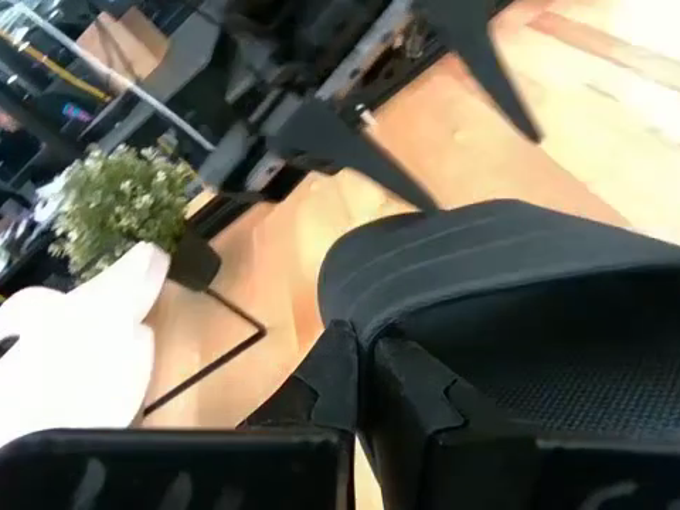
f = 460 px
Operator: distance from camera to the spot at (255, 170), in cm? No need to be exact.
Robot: 22cm
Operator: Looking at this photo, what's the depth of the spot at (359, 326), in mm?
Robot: 97mm
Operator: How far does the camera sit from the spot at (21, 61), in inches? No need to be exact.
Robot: 95in
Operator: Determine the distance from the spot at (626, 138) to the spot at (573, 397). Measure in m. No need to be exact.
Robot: 0.32m
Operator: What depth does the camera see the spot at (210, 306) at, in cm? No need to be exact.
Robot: 60cm
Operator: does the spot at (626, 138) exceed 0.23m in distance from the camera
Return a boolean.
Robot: true
